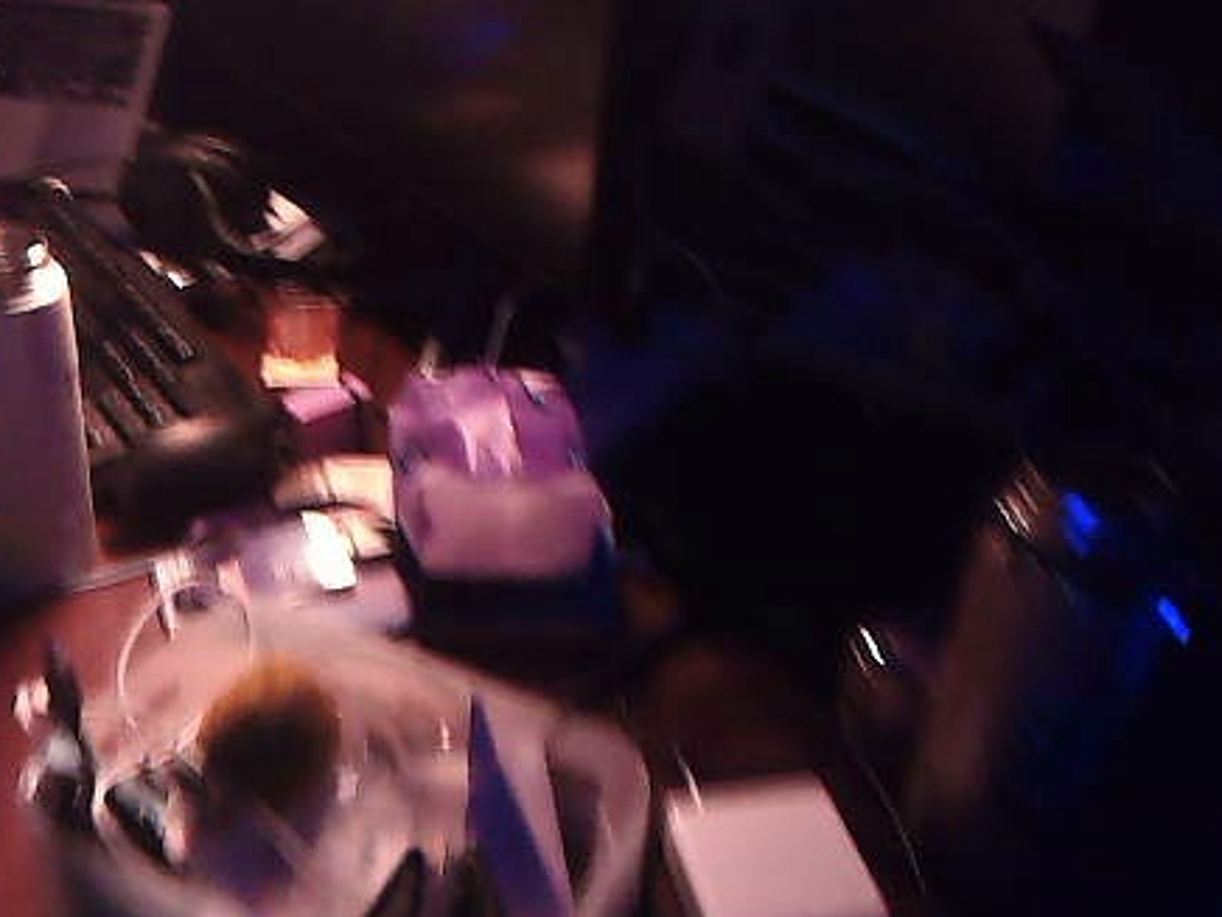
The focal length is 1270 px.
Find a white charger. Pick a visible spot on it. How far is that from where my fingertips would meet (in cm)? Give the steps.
Where the fingertips would meet: at (440, 873), depth ≈ 9.6 cm
White charger: at (783, 898), depth ≈ 53.7 cm
Ahead = object depth − fingertip depth = 53.7 − 9.6 = 44.1 cm
Right of the fingertips ≈ 10.3 cm
Down from the fingertips ≈ 18.2 cm
Straight-line distance = √(ahead² + right² + down²) = √(44.1² + 10.3² + 18.2²) = 48.8 cm
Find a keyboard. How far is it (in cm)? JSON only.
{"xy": [186, 436], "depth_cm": 77.1}
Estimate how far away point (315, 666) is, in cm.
58.0
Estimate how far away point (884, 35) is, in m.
1.243
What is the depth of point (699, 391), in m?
0.950
